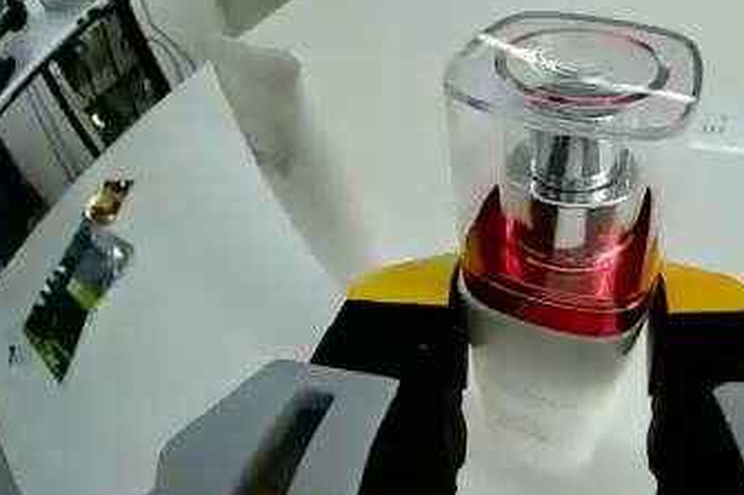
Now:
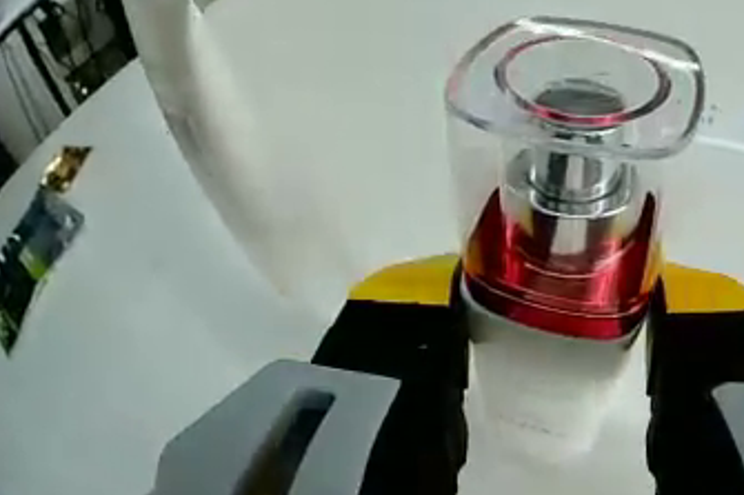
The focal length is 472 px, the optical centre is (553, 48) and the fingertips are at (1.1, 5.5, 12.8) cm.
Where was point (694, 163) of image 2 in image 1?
[697, 163]
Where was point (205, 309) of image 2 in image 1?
[262, 328]
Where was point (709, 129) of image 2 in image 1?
[718, 138]
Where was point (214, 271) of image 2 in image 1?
[269, 293]
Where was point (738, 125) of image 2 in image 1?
out of view
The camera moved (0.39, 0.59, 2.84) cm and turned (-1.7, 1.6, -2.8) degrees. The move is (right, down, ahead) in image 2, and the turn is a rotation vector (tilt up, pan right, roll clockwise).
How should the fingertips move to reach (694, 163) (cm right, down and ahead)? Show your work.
Match in image 1: (697, 163)
Lens distortion: too large to triangulate
Depth by eye ≈ 27.2 cm
Right of the camera ≈ 8.5 cm
Down from the camera ≈ 7.0 cm
Offset = (right, down, depth) - fingertips = (8.5, 7.0, 27.2) - (1.1, 5.5, 12.8) = (7.4, 1.5, 14.4) cm
Between the fingers? no
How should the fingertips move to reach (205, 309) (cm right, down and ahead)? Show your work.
Match in image 1: (262, 328)
Lens distortion: too large to triangulate
Depth by eye ≈ 17.9 cm
Right of the camera ≈ -19.5 cm
Down from the camera ≈ 14.7 cm
Offset = (right, down, depth) - fingertips = (-19.5, 14.7, 17.9) - (1.1, 5.5, 12.8) = (-20.6, 9.2, 5.1) cm
Between the fingers? no
